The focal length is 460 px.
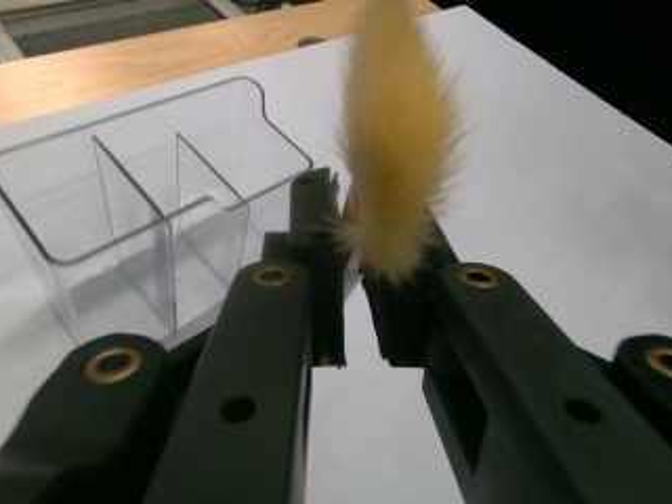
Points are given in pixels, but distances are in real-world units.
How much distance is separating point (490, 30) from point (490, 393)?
63.4 cm

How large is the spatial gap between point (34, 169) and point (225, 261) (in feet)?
0.305

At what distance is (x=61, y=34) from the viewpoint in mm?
1369

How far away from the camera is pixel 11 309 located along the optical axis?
23.4 centimetres

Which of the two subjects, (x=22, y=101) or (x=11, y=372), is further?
(x=22, y=101)

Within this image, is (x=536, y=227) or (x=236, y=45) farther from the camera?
(x=236, y=45)

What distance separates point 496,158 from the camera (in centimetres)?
42.6

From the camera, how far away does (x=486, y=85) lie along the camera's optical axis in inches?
19.83

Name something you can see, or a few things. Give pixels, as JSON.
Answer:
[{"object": "tan bristles", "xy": [397, 158]}]

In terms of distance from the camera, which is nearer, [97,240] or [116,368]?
[116,368]

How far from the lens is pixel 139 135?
211 millimetres

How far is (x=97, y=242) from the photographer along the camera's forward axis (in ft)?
0.760

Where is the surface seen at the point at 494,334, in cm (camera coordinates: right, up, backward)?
(2.3, -1.2, -6.7)

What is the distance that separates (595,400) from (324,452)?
20.0 centimetres

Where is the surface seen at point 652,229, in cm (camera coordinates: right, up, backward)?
(28.9, 2.0, -42.2)

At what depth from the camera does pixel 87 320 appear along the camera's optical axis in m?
0.185

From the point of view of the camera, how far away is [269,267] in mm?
85

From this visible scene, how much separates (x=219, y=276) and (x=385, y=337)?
0.167 meters
